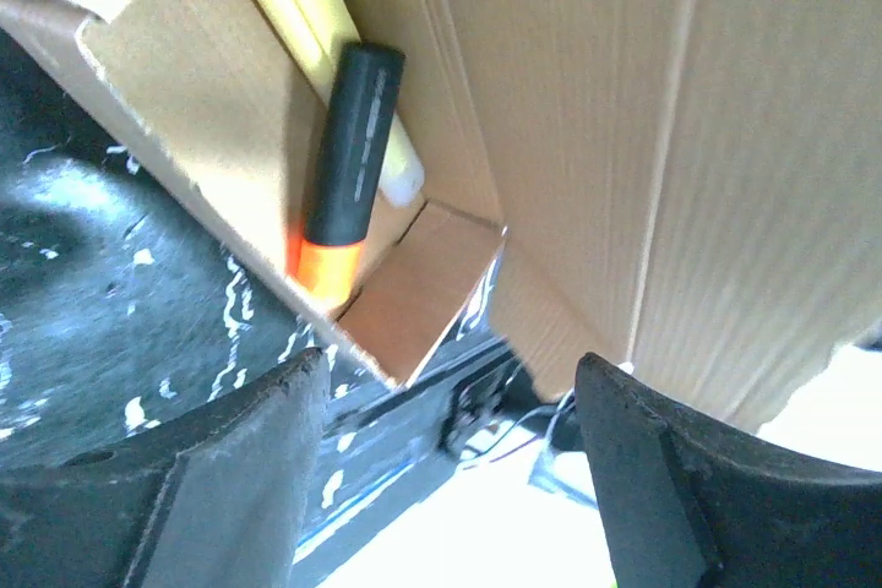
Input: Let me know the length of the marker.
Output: I'd say 10.3 centimeters.
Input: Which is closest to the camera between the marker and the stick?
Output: The marker is nearer the lens.
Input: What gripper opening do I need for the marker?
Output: I'd estimate 2.3 centimeters.
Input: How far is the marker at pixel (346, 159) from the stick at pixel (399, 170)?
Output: Close to 4.8 centimeters.
